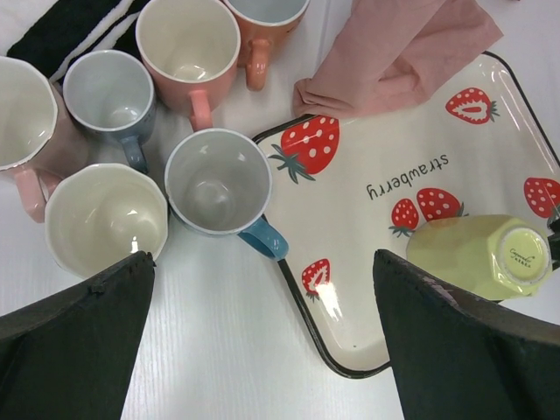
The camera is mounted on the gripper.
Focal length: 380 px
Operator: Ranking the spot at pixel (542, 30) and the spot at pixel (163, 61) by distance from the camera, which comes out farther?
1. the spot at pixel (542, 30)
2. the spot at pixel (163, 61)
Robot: 1.
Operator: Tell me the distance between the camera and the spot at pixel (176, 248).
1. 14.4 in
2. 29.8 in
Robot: 1.
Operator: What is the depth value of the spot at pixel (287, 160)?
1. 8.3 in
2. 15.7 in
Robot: 2.
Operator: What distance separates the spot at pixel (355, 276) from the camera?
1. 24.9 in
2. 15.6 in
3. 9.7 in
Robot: 2.
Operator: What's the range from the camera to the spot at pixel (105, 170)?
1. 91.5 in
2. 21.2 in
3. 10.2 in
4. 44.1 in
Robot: 3.
